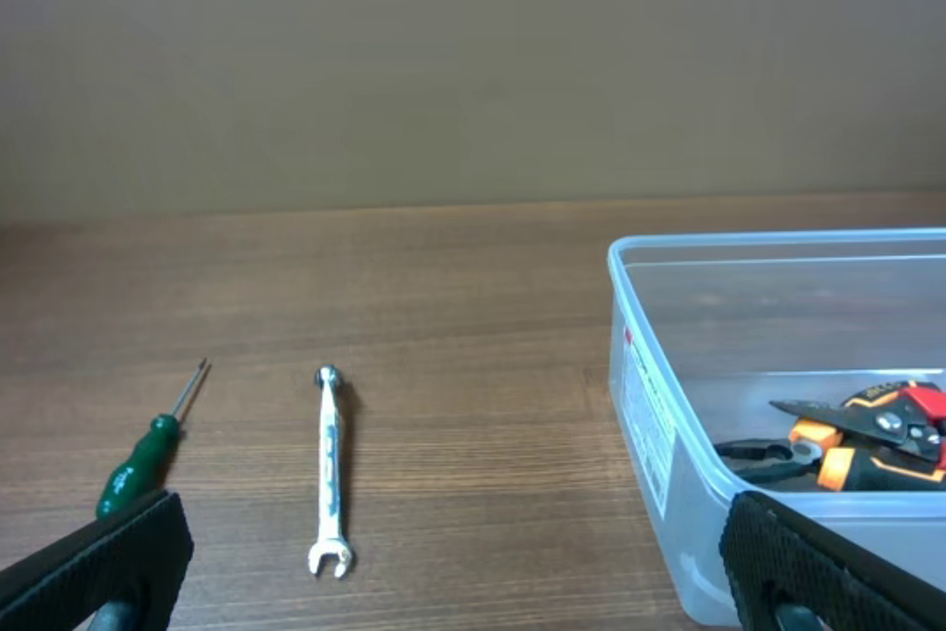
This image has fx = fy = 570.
**Question:** Give me the side offset to the wrench seen at 331,544, measured from the fingertips.
**Answer:** Close to 61 mm left.

**Question:** gripper pushed 200 mm where it points... still short of the green-handled screwdriver seen at 137,475?
**Answer:** No

**Question:** If I wanted my jaws lined up with the green-handled screwdriver seen at 137,475, how far would I slide sideways?
**Answer:** From here, 171 mm left.

